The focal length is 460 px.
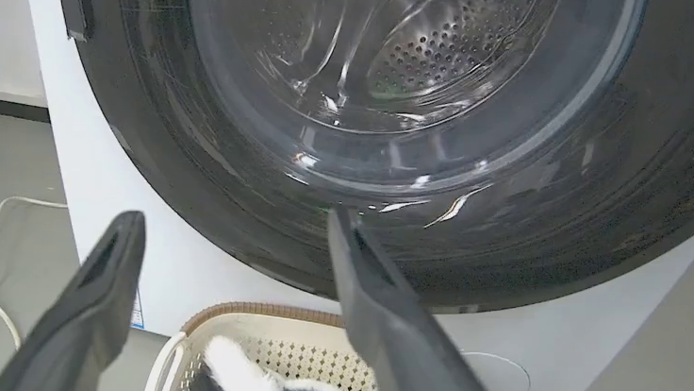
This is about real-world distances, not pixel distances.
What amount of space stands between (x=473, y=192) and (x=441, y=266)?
0.07 m

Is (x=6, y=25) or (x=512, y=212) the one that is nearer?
(x=512, y=212)

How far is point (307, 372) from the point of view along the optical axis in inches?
21.32

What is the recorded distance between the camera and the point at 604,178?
36.8 centimetres

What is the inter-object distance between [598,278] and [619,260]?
2.0cm

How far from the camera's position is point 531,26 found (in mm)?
382

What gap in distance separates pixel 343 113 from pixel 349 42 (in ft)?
0.21

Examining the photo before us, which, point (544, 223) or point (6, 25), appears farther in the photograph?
point (6, 25)

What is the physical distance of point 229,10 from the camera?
14.58 inches

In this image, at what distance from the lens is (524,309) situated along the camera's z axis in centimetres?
49.3

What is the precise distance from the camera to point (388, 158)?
43.5cm

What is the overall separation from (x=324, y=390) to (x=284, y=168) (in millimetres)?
238

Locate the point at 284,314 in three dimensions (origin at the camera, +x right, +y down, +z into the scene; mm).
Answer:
(-71, 135, 514)

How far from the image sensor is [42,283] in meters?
0.65

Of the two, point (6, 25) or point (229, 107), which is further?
point (6, 25)

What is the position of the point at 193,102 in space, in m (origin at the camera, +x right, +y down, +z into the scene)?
(-0.131, -0.080, 0.378)

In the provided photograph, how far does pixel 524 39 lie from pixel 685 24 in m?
0.10

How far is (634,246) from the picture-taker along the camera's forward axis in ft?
1.24

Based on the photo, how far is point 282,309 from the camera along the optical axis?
51.5 centimetres

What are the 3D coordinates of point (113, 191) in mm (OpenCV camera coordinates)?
(-249, -4, 456)

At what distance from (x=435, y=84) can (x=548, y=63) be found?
8.4cm
